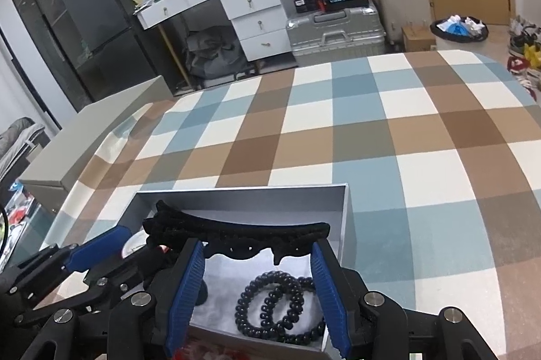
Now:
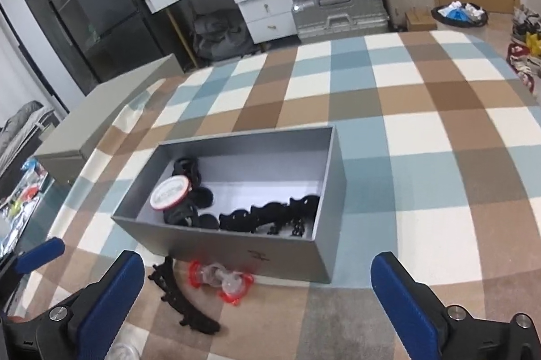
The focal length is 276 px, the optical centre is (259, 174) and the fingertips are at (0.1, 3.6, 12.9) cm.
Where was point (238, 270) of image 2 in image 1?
[232, 349]
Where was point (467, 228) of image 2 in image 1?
[493, 294]
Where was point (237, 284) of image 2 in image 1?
out of view
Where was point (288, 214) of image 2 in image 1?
[289, 290]
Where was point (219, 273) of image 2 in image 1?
[210, 354]
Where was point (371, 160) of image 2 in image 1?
[385, 213]
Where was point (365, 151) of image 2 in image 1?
[377, 201]
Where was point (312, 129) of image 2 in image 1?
[322, 188]
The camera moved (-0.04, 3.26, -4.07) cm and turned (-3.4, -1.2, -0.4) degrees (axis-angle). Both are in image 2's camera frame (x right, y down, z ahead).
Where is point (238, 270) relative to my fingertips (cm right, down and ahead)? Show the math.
Same point in image 1: (232, 349)
Lens distortion: too large to triangulate
Depth by eye: about 20.5 cm
Right of the camera: about -1.6 cm
Down from the camera: about 7.4 cm
From the fingertips = (right, down, depth) - fingertips = (-1.6, 7.4, 20.5) - (0.1, 3.6, 12.9) = (-1.7, 3.8, 7.6) cm
Between the fingers? no
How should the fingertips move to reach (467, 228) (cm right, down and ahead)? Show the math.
Same point in image 1: (493, 294)
Lens distortion: too large to triangulate
Depth by eye: about 16.1 cm
Right of the camera: about 15.6 cm
Down from the camera: about 4.1 cm
From the fingertips = (right, down, depth) - fingertips = (15.6, 4.1, 16.1) - (0.1, 3.6, 12.9) = (15.5, 0.5, 3.2) cm
Between the fingers? no
